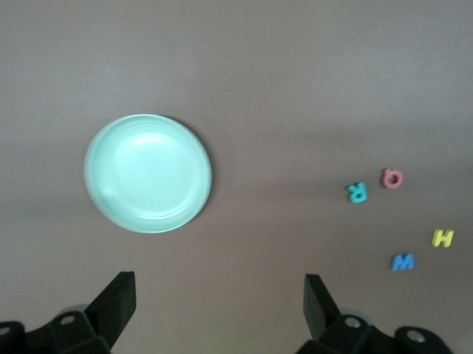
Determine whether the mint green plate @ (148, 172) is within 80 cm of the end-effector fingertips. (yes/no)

Yes

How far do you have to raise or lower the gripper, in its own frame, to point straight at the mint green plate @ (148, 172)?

4.6 cm up

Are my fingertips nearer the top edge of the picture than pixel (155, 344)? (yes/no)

Yes

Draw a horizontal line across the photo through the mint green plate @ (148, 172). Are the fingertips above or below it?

Below

